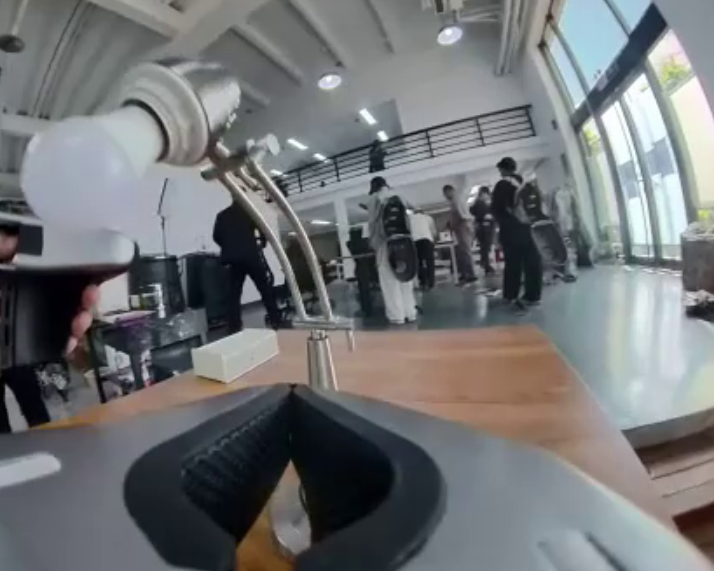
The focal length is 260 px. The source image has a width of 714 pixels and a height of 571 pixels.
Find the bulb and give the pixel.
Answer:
(96, 175)

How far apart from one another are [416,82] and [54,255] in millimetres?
7678

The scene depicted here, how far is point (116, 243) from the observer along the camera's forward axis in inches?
5.09

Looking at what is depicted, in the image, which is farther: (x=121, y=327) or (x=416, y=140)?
(x=416, y=140)

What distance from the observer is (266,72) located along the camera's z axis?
5.328 m

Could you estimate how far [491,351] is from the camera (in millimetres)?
735

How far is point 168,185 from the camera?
2.138 metres

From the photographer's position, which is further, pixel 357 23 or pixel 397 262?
pixel 357 23

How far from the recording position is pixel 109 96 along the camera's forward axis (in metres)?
1.424

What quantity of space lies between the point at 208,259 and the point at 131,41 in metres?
2.680

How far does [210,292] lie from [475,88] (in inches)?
283.83

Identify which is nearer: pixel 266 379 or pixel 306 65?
pixel 266 379

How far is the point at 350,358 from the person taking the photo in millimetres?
811

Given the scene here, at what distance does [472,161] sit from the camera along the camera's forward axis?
566.4 cm

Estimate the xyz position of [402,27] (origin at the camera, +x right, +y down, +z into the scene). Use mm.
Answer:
(1353, -5773, 4476)

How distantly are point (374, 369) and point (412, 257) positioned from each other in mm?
1993

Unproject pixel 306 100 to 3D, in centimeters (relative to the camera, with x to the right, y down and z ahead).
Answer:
(-127.4, -532.6, 641.4)

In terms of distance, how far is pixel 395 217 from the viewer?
2541 millimetres
